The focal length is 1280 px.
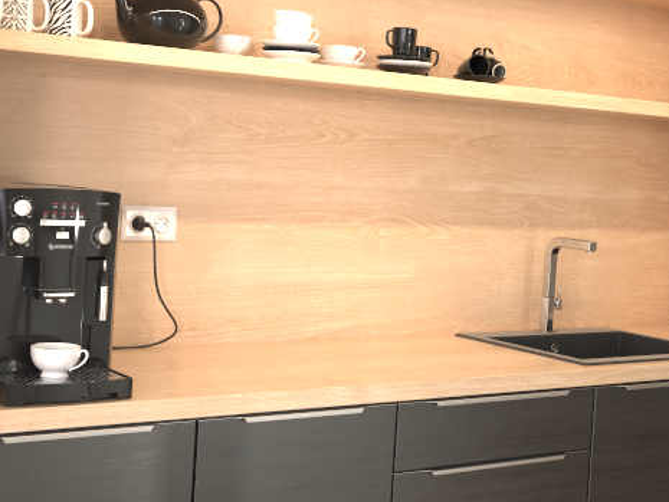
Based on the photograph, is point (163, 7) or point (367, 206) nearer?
point (163, 7)

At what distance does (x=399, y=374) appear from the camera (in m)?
2.93

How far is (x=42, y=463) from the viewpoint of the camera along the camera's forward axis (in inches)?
93.1

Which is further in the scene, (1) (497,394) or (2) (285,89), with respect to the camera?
(2) (285,89)

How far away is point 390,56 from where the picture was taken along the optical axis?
127 inches

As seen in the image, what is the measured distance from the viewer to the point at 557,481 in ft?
10.3

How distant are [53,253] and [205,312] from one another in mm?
802

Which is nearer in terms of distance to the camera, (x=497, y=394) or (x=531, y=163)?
(x=497, y=394)

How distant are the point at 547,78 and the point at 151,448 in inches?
73.7

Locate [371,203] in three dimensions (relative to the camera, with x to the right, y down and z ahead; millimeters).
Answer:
(102, -130, 3471)

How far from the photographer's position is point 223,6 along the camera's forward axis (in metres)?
3.15

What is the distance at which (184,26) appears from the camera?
283cm

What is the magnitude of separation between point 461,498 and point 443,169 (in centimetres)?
103

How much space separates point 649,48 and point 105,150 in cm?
191

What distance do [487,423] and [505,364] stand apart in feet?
0.75

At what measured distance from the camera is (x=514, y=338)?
144 inches

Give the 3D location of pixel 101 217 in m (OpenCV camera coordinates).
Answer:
(-0.46, -0.07, 2.51)

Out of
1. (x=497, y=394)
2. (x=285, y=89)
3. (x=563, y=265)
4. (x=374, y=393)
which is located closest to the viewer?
(x=374, y=393)

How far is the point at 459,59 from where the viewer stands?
11.8 feet

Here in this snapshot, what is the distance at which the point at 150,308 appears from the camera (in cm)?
312

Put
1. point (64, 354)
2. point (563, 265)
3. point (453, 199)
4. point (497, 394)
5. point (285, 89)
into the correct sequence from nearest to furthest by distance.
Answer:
point (64, 354) → point (497, 394) → point (285, 89) → point (453, 199) → point (563, 265)

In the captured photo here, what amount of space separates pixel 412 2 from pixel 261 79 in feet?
2.00

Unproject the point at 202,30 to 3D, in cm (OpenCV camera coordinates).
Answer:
(-30, -50, 288)
